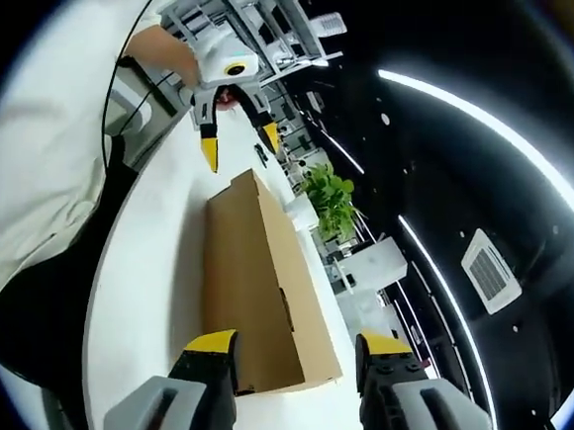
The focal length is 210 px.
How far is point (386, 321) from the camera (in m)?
1.10
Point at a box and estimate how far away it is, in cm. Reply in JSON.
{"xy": [259, 294], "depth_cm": 18.1}
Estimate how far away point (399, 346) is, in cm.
8.1
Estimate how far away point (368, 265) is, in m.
5.12
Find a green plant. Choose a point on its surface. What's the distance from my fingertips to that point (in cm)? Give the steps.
Where the fingertips would meet: pixel (307, 325), depth ≈ 12.8 cm
Green plant: pixel (328, 192), depth ≈ 83.8 cm
Forward = object depth - fingertip depth = 83.8 - 12.8 = 71.0 cm
Right of the fingertips ≈ 14.8 cm
Down from the fingertips ≈ -25.7 cm
Distance = √(forward² + right² + down²) = √(71.0² + 14.8² + (-25.7)²) = 76.9 cm
